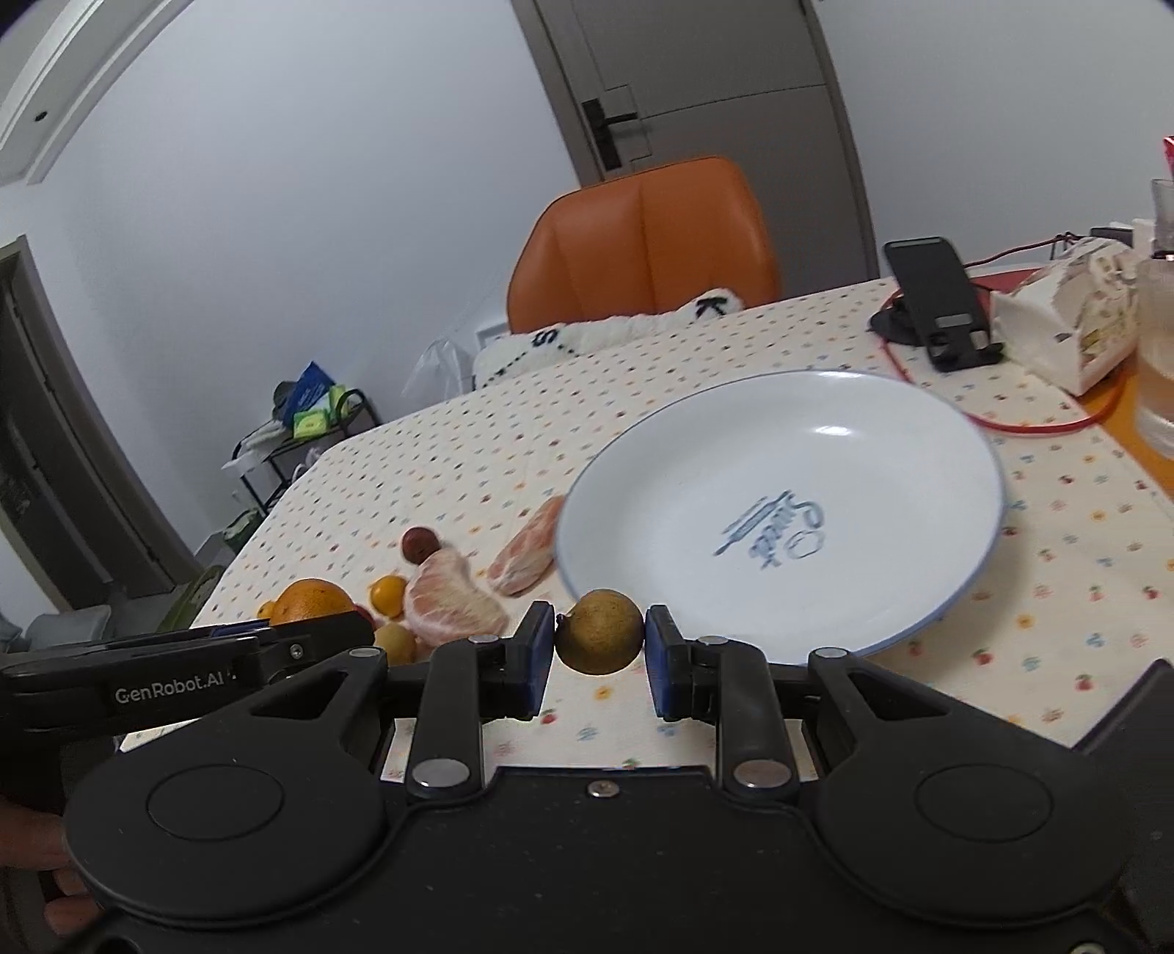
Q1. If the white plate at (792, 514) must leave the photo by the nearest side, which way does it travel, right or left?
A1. right

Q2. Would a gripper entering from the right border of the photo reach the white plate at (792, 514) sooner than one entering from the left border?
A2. yes

